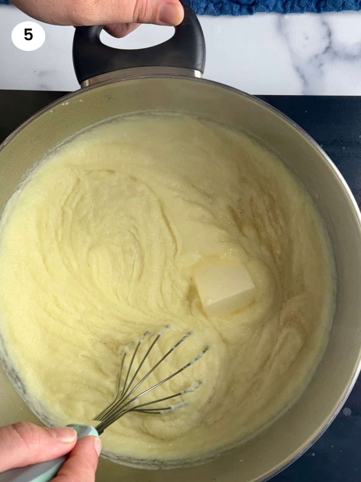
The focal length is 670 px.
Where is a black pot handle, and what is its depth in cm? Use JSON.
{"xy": [149, 57], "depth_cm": 46.9}
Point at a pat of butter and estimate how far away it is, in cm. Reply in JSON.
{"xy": [223, 287], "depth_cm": 51.3}
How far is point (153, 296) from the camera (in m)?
0.537
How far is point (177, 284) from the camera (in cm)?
53.6
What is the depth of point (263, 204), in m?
0.537
